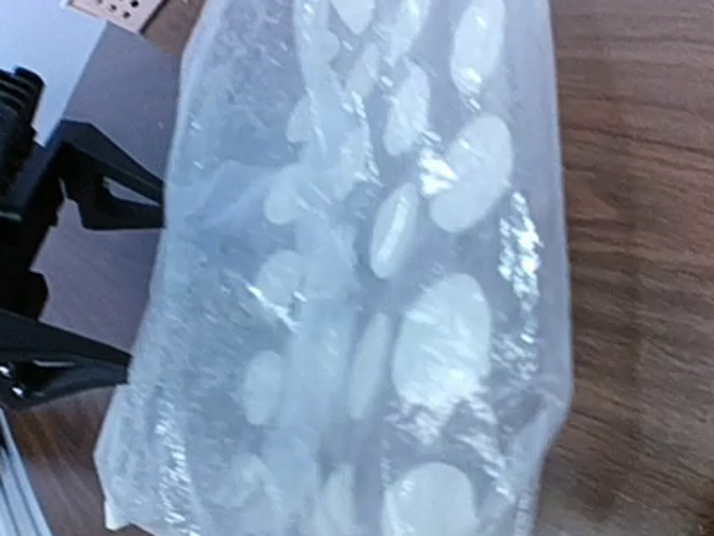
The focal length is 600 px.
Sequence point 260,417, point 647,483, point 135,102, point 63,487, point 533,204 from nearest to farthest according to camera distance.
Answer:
point 647,483
point 533,204
point 260,417
point 63,487
point 135,102

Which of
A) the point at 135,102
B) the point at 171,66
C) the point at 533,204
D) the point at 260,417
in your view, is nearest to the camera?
the point at 533,204

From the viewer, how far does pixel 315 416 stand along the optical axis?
0.190m

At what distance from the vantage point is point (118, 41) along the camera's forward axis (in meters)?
0.592

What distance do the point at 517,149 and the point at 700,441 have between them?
88 millimetres

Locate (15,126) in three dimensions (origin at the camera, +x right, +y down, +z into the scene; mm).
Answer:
(-125, -53, 194)

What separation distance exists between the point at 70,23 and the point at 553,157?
755 millimetres

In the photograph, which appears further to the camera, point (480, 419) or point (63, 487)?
point (63, 487)

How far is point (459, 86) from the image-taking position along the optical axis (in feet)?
0.573

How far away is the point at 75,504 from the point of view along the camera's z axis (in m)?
0.327

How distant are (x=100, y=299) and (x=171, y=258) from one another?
14.1 cm

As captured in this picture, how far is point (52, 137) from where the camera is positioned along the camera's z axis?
0.275 m

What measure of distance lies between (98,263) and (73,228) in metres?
0.097

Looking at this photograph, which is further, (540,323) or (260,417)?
(260,417)

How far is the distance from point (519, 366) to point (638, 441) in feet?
0.116

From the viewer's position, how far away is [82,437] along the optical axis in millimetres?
344

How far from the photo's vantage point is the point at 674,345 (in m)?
0.132

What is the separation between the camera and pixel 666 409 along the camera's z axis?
12.9 centimetres

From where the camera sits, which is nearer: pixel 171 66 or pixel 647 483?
pixel 647 483

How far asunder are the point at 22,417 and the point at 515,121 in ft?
1.522

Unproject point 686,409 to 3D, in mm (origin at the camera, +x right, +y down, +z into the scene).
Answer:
(78, 33, 125)

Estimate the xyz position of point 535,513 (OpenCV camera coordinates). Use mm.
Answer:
(46, 63, 142)

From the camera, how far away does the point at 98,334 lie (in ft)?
1.210
